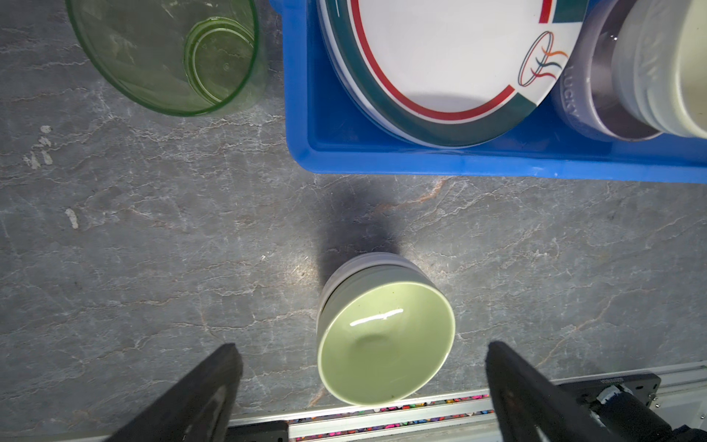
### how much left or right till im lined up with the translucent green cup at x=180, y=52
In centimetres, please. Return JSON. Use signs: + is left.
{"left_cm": 14.0}

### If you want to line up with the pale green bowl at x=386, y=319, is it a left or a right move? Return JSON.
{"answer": "right"}

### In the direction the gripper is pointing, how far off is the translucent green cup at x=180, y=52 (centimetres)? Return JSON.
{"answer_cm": 17.4}

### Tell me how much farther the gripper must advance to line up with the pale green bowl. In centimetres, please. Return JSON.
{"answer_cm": 12.1}

